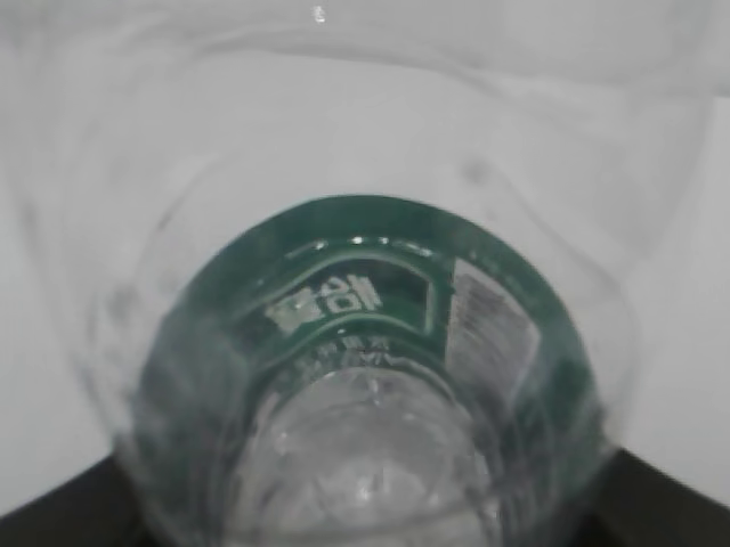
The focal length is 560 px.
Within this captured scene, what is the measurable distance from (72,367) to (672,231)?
22.8 centimetres

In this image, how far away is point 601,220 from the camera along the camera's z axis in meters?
0.236

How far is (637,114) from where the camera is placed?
31.5cm

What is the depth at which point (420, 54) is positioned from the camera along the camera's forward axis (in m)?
0.373

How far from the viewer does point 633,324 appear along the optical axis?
0.191 metres

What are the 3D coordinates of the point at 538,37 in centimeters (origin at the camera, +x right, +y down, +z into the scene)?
(10.9, -13.7, 35.7)

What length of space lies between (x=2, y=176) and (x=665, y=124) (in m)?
0.327

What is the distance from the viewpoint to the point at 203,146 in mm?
270

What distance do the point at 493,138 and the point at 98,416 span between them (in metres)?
0.218

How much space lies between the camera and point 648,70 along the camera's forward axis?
1.184 ft

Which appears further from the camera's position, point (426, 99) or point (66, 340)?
point (426, 99)

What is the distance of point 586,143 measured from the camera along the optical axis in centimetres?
28.8

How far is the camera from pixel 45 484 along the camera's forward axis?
0.140 metres

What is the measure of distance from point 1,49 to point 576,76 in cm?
35.2

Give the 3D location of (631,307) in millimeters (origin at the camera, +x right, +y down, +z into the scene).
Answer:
(93, 19, 198)

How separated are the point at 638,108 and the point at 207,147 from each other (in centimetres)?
23.9

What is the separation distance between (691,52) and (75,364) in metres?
0.374

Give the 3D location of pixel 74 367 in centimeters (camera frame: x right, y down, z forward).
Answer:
(-8.8, 3.4, 16.9)

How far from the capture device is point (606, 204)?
0.808 feet

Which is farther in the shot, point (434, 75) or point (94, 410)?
point (434, 75)

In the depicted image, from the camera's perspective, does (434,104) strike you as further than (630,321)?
Yes
